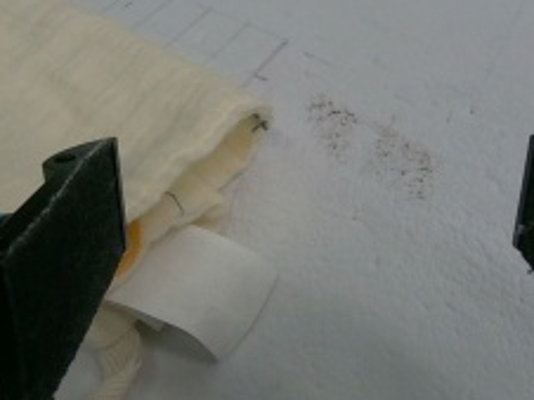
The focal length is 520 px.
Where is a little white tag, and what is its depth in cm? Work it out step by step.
Pixel: (197, 294)
Edges: (144, 257), (255, 319)
Apparent size = sqrt((255 - 144)**2 + (319 - 257)**2) = 127 px
Physical size ~ 3.6 cm
Distance = focal length * physical size / apparent size = 520 * 3.6 / 127 = 14.7 cm
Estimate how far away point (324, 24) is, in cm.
21.6
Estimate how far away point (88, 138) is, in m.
0.161
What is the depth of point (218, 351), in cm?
13.1
